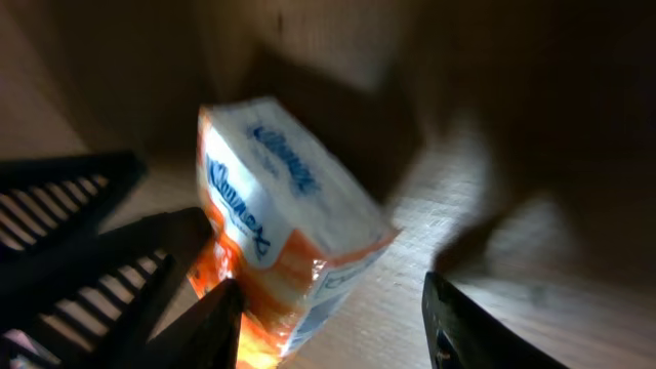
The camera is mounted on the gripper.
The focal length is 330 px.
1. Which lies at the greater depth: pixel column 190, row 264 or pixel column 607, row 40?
Pixel column 190, row 264
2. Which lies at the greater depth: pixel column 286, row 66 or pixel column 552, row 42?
Pixel column 286, row 66
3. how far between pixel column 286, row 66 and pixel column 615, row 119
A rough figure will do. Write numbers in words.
Seventy-five millimetres
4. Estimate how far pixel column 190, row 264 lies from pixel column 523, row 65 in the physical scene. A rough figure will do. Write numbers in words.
One hundred five millimetres
